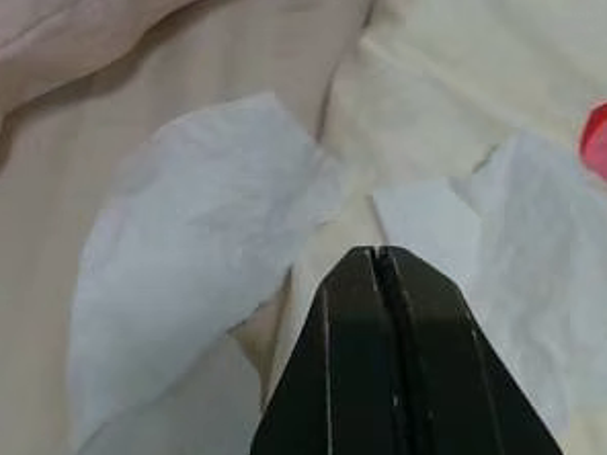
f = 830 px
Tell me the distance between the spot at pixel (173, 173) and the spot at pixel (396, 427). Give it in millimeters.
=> Looks like 262 millimeters.
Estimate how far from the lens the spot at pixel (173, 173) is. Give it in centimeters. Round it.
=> The spot at pixel (173, 173) sits about 33 centimeters away.
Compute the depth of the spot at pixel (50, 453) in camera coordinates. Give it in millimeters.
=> Looks like 307 millimeters.
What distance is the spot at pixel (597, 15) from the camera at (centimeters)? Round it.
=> Estimated at 34 centimeters.
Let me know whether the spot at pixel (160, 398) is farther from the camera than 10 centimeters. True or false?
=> true
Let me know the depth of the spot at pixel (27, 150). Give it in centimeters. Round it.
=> Roughly 34 centimeters from the viewpoint.
